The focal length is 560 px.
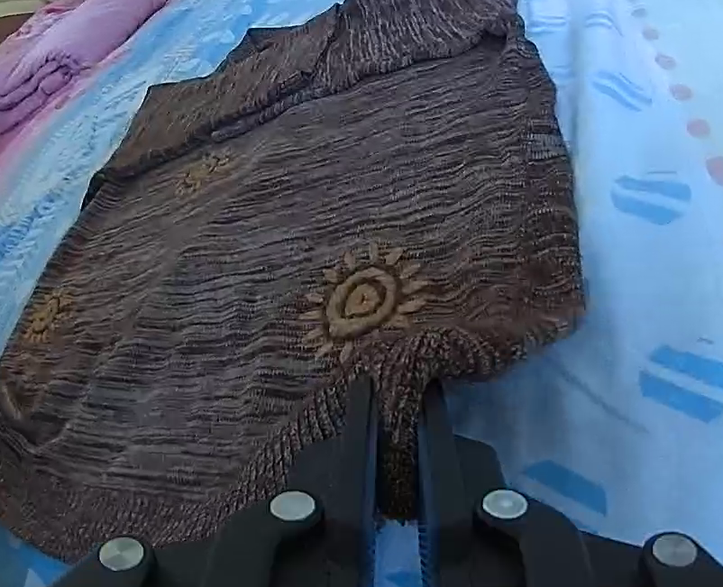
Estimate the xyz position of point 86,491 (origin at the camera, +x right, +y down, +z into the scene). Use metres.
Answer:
(-0.132, 0.097, 0.232)

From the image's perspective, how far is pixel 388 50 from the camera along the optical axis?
36.9 cm

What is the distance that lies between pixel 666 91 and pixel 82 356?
1.152 ft

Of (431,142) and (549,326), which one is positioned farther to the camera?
(431,142)

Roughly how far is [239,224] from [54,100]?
1.02m

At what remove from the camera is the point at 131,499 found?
21.6 cm

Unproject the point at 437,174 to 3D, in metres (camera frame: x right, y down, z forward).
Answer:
(0.035, -0.055, 0.250)

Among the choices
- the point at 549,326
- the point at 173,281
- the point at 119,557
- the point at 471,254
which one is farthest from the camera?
the point at 173,281

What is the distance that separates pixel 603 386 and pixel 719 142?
4.60 inches

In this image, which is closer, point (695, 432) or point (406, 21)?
point (695, 432)

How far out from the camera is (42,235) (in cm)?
49.1

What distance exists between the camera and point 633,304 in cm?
16.6

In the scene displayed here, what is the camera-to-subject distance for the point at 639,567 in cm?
6.5

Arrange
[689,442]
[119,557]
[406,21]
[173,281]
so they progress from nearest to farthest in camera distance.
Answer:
[119,557]
[689,442]
[173,281]
[406,21]

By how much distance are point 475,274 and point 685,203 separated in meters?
0.08

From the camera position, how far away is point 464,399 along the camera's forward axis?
0.596 feet

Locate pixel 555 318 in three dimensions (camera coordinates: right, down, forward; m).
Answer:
(0.062, 0.009, 0.172)

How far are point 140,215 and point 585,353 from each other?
0.34m

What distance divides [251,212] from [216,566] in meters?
0.26

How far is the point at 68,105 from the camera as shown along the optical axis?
901 millimetres

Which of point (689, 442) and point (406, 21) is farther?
point (406, 21)

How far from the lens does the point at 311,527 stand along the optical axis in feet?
0.25

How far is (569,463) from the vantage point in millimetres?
153
